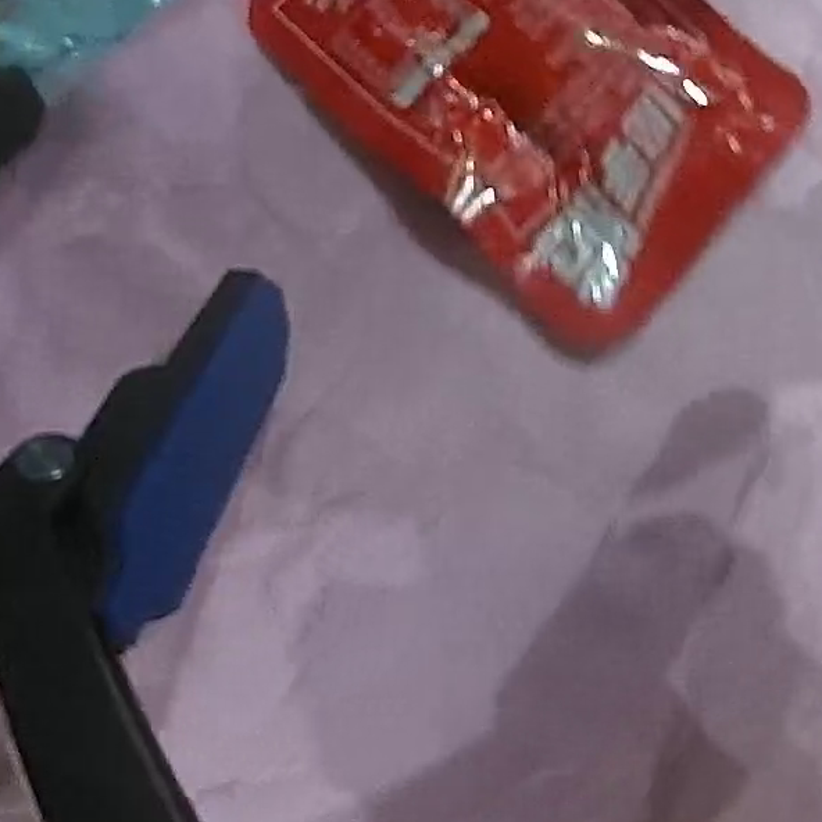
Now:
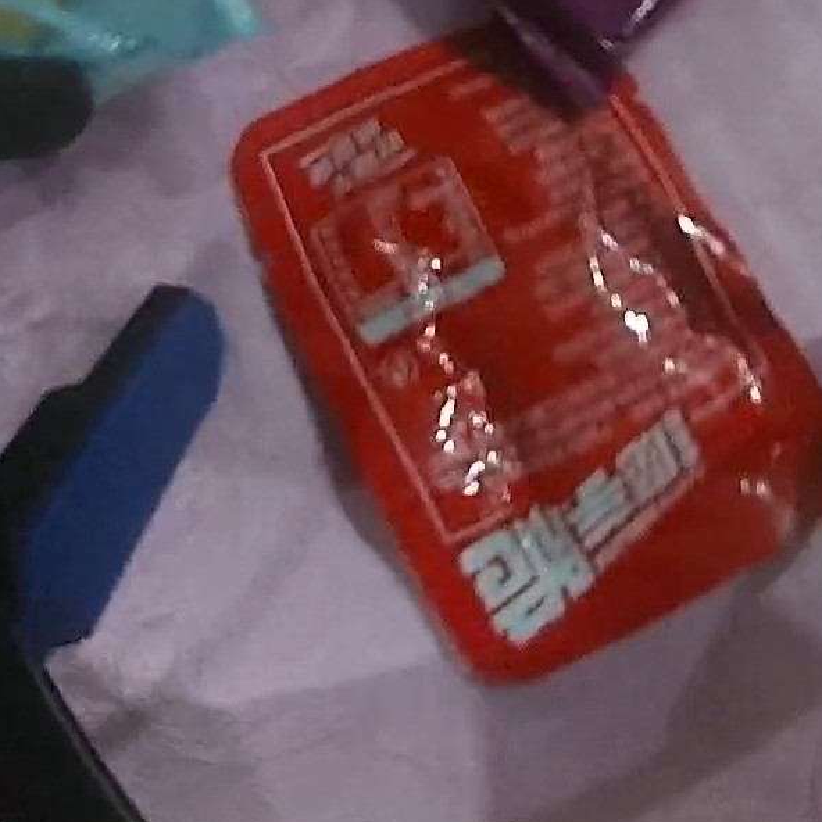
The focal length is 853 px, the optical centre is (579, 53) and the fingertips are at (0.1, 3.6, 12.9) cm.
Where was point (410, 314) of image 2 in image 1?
[429, 73]
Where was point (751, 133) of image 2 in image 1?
out of view
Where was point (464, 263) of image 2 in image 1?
[456, 25]
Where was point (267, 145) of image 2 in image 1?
out of view
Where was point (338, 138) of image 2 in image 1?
out of view
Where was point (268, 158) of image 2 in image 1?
[279, 8]
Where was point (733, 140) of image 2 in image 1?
out of view
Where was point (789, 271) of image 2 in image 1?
out of view
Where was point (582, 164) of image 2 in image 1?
out of view
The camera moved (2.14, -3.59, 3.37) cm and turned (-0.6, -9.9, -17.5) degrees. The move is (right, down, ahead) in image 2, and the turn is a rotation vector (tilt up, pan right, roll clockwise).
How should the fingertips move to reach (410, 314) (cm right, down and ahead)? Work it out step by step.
In image 1: (429, 73)
Lens distortion: small
With the camera's turn undone = (429, 73) rotated by (0.6, 9.9, 17.5) degrees = (578, 41)
Parallax in y = 41 - 314 = -273 px
Pixels from centre = 41 - 53 = -12 px
Depth = (focal length * move down - pixels from centre * move ahead) / parallax = (853 * (-3.59) - (-12) * 3.37) / (-273) = (-3062.27 - (-40.44)) / (-273) = -3021.83 / (-273) = 11.1 cm
Right of the camera: about -2.3 cm
Down from the camera: about 3.6 cm
Offset = (right, down, depth) - fingertips = (-2.3, 3.6, 11.1) - (0.1, 3.6, 12.9) = (-2.4, 0.0, -1.8) cm
If I closed now, would that point be between the fingertips? maybe
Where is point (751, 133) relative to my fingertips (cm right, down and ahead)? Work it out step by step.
In image 1: out of view, so can't triangulate
Estimated depth: about 12.4 cm
Right of the camera = (x - centre x) * depth / focal length = (751 - 579) * 12.4 / 853 = 2.5 cm
Down from the camera = (y - centre y) * depth / focal length = (133 - 53) * 12.4 / 853 = 1.2 cm
Offset = (right, down, depth) - fingertips = (2.5, 1.2, 12.4) - (0.1, 3.6, 12.9) = (2.4, -2.4, -0.5) cm
If I closed now, would that point be between the fingertips? no
